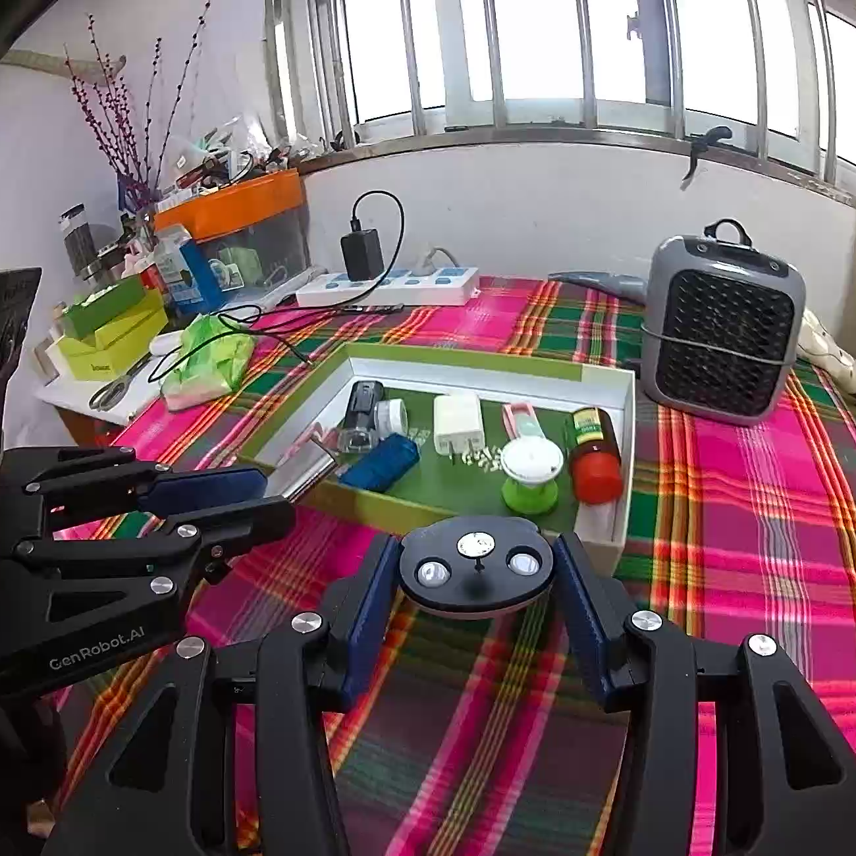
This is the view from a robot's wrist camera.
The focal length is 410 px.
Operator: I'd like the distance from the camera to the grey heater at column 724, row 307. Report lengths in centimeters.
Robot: Its depth is about 21.4 centimeters.
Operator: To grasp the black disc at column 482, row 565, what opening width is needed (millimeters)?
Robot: Roughly 42 millimeters.
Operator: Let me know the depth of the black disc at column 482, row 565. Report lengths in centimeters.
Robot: It's about 10.7 centimeters away.
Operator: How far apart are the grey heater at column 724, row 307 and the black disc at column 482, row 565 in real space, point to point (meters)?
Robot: Estimated: 0.227 meters.
